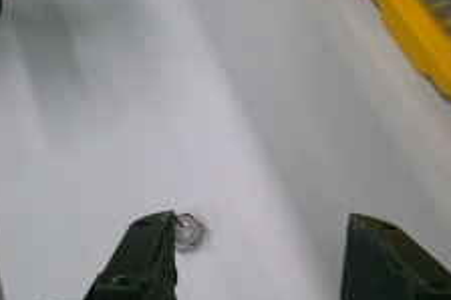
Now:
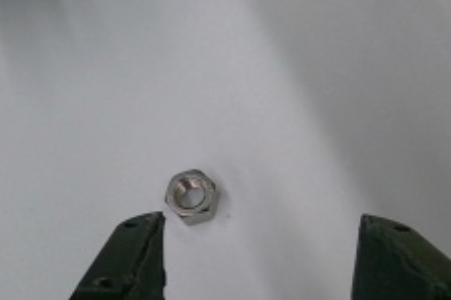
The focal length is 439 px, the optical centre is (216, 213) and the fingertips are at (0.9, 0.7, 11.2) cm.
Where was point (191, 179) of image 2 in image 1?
[183, 220]
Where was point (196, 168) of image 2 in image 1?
[187, 212]
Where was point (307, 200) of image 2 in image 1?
[268, 238]
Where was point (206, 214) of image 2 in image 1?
[194, 246]
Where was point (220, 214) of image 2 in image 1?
[204, 246]
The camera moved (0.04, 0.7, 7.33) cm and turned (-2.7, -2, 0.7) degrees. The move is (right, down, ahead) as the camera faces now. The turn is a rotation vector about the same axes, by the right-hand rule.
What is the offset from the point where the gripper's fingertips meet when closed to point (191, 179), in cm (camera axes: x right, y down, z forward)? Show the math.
Match in image 1: (183, 220)
Lens distortion: small
Corrected for the turn = (183, 220) rotated by (2.7, 2, -0.7) degrees = (198, 200)
Disparity in y = 200 - 179 = 21 px
Pixels from centre = 200 - 213 = -13 px
Depth = (focal length * move down - pixels from centre * move ahead) / disparity = (439 * 0.7 - (-13) * 7.33) / 21 = (307.3 - (-95.29)) / 21 = 402.59 / 21 = 19.2 cm
Right of the camera = (x - centre x) * depth / focal length = (191 - 216) * 19.2 / 439 = -1.1 cm
Down from the camera = (y - centre y) * depth / focal length = (179 - 213) * 19.2 / 439 = -1.5 cm
Offset = (right, down, depth) - fingertips = (-1.1, -1.5, 19.2) - (0.9, 0.7, 11.2) = (-2.0, -2.2, 8.0) cm
Between the fingers? no
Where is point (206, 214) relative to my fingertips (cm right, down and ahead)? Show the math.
Match in image 1: (194, 246)
Lens distortion: small
Corrected for the turn = (194, 246) rotated by (2.7, 2, -0.7) degrees = (210, 225)
Disparity in y = 225 - 214 = 11 px
Pixels from centre = 225 - 213 = 12 px
Depth = (focal length * move down - pixels from centre * move ahead) / disparity = (439 * 0.7 - 12 * 7.33) / 11 = (307.3 - 87.96) / 11 = 219.34 / 11 = 19.9 cm
Right of the camera = (x - centre x) * depth / focal length = (206 - 216) * 19.9 / 439 = -0.5 cm
Down from the camera = (y - centre y) * depth / focal length = (214 - 213) * 19.9 / 439 = 0.0 cm
Offset = (right, down, depth) - fingertips = (-0.5, 0.0, 19.9) - (0.9, 0.7, 11.2) = (-1.4, -0.7, 8.7) cm
Between the fingers? no
